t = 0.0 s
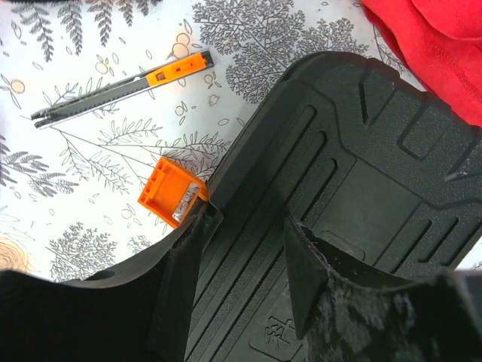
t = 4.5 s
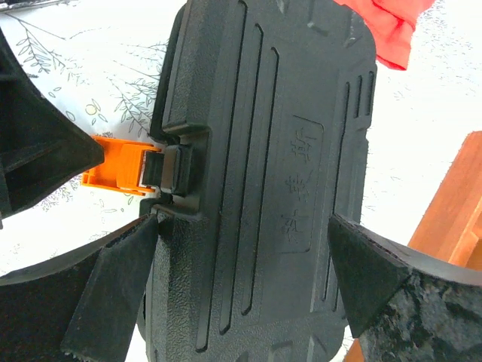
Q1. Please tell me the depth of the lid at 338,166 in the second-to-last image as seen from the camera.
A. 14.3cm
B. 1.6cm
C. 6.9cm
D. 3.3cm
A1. A

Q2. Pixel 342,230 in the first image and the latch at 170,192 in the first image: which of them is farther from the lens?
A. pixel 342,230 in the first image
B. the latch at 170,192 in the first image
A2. B

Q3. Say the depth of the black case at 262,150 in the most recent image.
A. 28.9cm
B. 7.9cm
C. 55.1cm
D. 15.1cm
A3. D

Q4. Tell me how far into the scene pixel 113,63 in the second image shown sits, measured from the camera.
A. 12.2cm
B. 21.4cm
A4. B

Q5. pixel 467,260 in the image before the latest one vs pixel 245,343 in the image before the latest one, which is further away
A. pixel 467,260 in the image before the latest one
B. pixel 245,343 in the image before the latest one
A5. A

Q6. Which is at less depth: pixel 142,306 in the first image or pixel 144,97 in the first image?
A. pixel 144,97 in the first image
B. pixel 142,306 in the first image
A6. B

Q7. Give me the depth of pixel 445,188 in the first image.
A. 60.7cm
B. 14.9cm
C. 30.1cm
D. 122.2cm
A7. B

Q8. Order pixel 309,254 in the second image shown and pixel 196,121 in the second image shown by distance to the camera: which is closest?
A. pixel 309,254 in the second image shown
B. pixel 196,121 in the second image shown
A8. B

